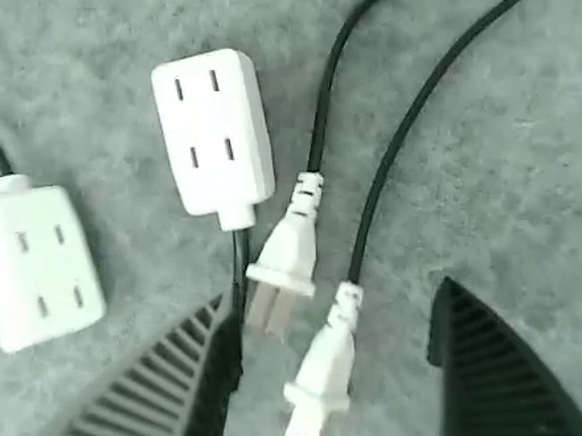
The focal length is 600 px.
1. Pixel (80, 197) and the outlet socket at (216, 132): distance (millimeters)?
61 millimeters
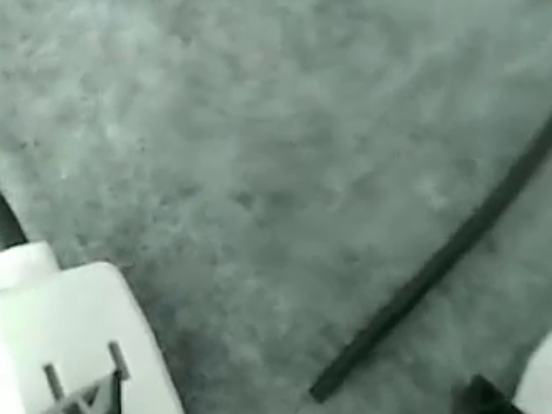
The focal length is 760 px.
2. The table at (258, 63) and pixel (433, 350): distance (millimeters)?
57 millimeters
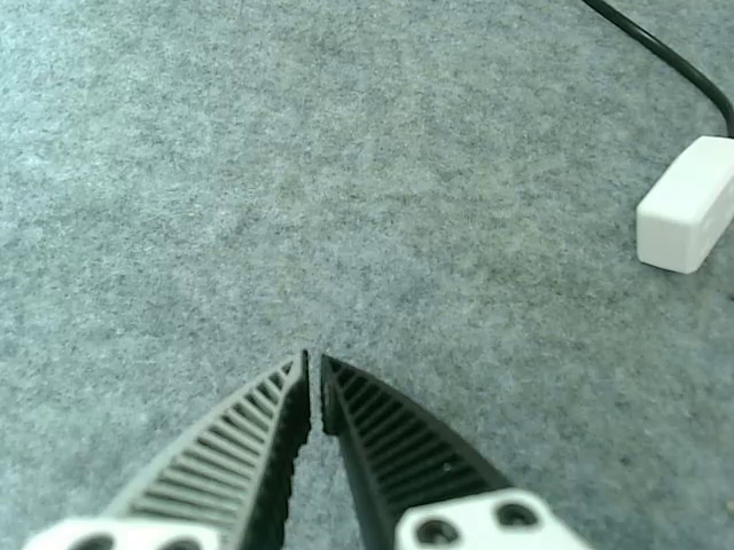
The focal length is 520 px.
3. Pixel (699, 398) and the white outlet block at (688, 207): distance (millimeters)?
64 millimeters
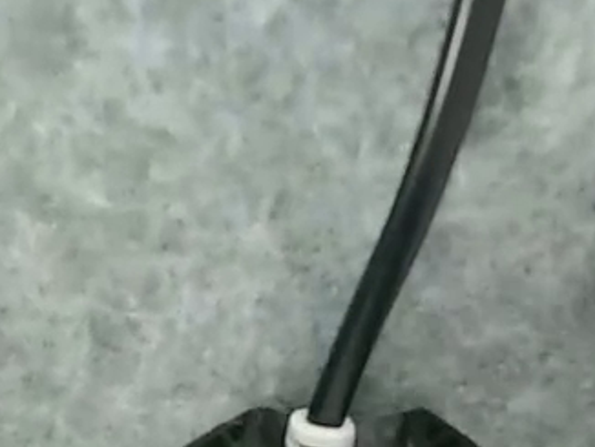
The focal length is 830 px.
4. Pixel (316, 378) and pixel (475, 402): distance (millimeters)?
26 millimeters
